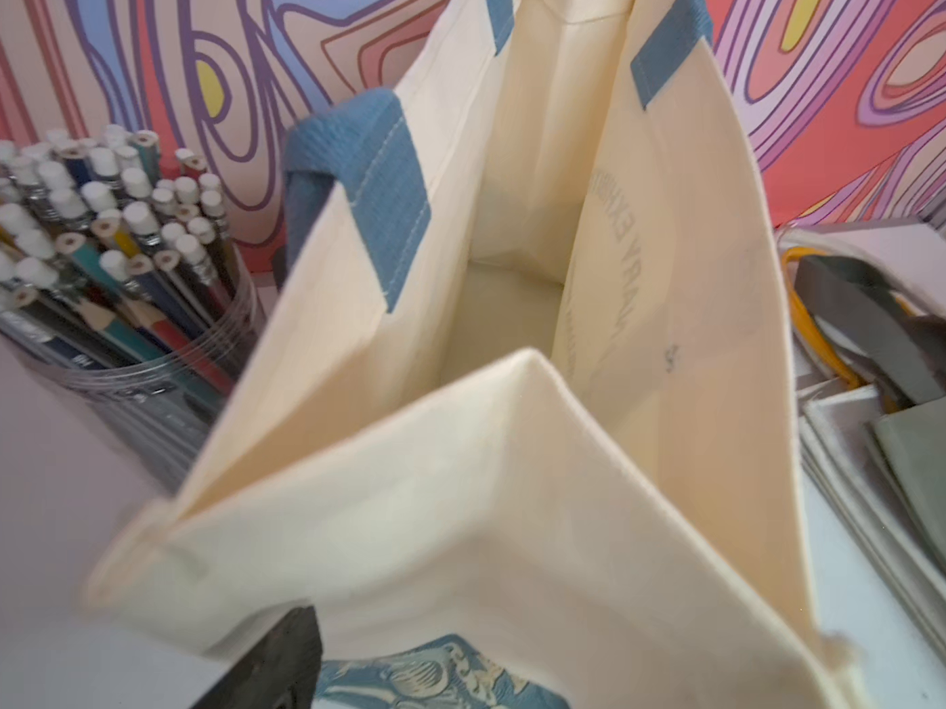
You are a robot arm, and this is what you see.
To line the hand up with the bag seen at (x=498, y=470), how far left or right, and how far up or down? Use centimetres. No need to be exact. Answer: Move 0 centimetres left and 4 centimetres up.
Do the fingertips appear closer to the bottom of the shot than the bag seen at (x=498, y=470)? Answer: Yes.
